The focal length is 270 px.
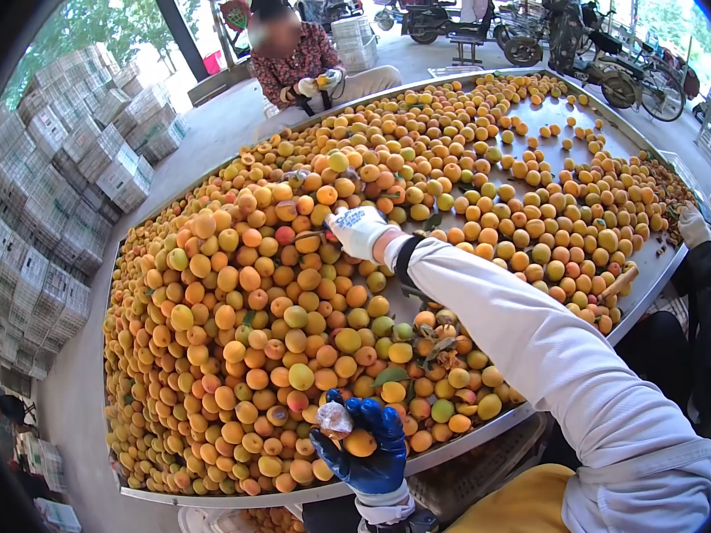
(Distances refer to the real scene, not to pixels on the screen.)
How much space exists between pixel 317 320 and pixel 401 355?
16.3 cm

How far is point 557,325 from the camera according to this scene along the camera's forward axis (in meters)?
0.203

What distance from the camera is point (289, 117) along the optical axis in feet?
3.422

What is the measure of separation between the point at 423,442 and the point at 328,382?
0.619 feet

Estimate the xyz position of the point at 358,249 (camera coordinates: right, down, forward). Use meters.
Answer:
(0.005, -0.027, 0.440)

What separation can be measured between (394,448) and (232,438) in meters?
0.311

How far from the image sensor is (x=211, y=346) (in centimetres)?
48.6

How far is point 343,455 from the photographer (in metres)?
0.276

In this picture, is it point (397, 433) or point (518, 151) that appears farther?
point (518, 151)

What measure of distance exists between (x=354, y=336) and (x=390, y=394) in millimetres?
119

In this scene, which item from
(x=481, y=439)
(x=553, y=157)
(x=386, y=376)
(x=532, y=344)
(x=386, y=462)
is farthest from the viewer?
(x=553, y=157)

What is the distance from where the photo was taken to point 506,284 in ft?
0.861

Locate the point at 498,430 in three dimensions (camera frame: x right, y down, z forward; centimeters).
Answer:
(21.7, 25.6, 32.4)

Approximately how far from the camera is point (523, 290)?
25.0 cm

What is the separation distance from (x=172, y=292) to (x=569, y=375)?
24.70 inches

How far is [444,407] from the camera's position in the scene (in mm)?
384

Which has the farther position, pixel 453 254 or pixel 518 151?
pixel 518 151

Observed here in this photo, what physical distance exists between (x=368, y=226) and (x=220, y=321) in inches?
12.19

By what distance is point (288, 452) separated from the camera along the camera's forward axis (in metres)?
0.397

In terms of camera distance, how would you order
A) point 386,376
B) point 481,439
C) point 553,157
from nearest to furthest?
1. point 481,439
2. point 386,376
3. point 553,157

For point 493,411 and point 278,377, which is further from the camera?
point 278,377

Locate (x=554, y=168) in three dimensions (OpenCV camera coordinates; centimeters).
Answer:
(59.0, -30.0, 61.8)

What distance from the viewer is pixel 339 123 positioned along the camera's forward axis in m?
0.775
